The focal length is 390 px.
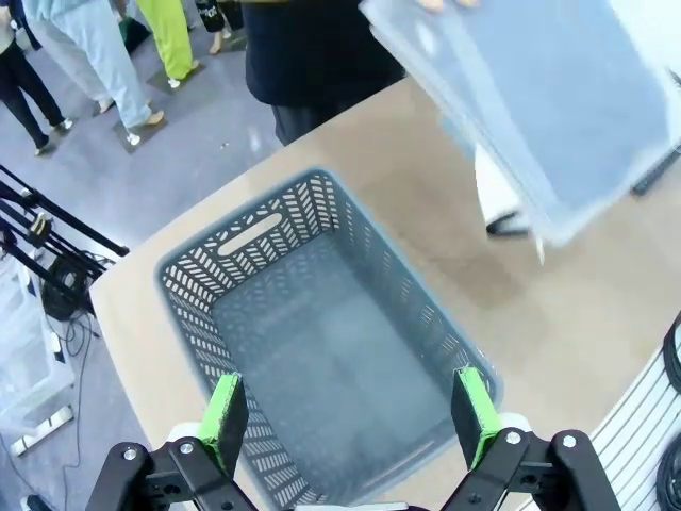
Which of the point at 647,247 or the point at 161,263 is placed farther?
the point at 647,247

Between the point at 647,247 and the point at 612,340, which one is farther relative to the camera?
the point at 647,247

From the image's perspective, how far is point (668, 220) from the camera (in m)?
0.46

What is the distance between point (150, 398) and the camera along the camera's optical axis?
1.457 feet

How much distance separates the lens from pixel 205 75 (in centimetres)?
208.3

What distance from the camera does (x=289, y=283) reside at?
48.6 cm

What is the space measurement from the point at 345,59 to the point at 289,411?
0.64m

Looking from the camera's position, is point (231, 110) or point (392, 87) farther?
point (231, 110)

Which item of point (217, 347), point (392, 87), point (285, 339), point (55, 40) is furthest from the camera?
point (55, 40)

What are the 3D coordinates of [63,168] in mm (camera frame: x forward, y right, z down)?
(1955, -1743, -561)

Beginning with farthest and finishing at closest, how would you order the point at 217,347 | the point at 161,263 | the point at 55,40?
the point at 55,40 → the point at 217,347 → the point at 161,263

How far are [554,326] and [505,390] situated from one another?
10.5 cm

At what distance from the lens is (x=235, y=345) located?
0.46 m

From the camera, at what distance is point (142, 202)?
1721mm

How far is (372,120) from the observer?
0.59 meters

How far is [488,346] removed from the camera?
1.403 ft

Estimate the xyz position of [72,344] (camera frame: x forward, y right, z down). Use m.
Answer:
(1.440, -1.218, 0.400)

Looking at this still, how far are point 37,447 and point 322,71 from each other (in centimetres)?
193.8

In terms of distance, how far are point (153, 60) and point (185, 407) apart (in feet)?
8.85

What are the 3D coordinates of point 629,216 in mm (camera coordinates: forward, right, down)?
(470, 449, -62)

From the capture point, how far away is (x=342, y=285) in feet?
1.57

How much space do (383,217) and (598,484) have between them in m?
0.46

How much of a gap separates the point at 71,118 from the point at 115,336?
2.55m
